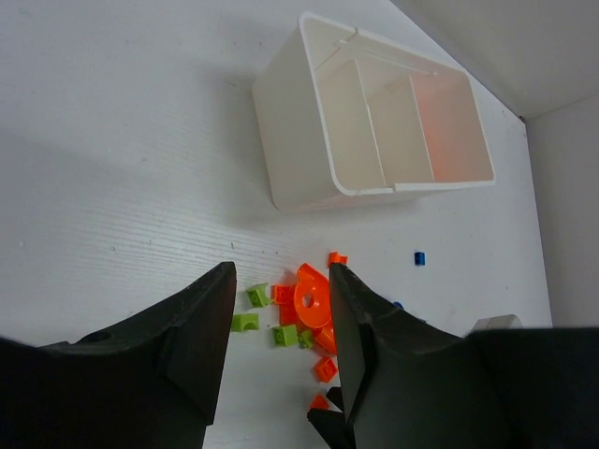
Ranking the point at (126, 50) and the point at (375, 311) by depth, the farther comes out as the point at (126, 50).
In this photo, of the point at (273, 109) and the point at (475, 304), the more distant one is the point at (475, 304).
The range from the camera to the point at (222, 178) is 30.7 cm.
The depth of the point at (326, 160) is 25.8 cm.
